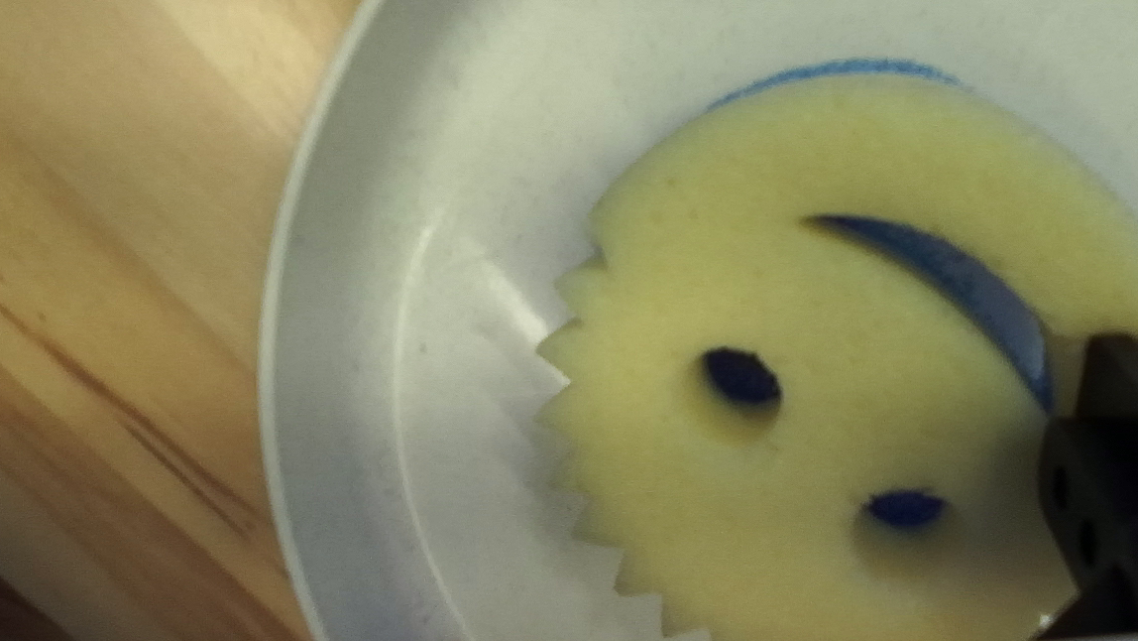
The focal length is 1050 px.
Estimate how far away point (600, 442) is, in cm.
17.1
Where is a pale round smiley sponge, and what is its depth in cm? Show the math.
Pixel: (787, 391)
Edge pixels: (664, 616), (1040, 134)
Span in pixels = sqrt((1040 - 664)^2 + (616 - 134)^2) = 611 px
Physical span: about 9.8 cm
Distance = focal length * physical span / span in pixels = 1050 * 9.8 / 611 = 16.8 cm
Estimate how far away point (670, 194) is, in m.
0.15
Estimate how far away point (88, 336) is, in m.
0.20
